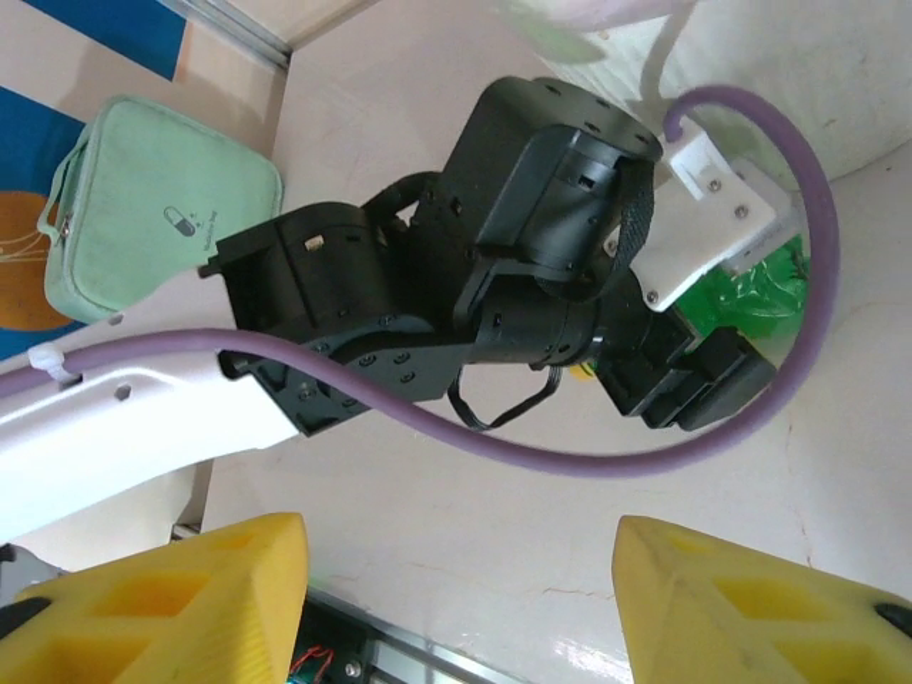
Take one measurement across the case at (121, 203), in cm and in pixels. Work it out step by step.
True span ≈ 23.9 cm
Edges: (48, 253), (224, 136)
Span in pixels = √((224 − 48)² + (253 − 136)²) = 211 px
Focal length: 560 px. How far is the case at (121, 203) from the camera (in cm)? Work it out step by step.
Depth = focal length × true span ÷ span in pixels = 560 × 23.9 ÷ 211 = 63.4 cm
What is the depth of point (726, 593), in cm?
7.0
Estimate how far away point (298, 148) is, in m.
0.763
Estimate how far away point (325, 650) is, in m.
0.510
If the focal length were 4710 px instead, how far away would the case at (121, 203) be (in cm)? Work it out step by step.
Depth = focal length × true span ÷ span in pixels = 4710 × 23.9 ÷ 211 = 533.5 cm
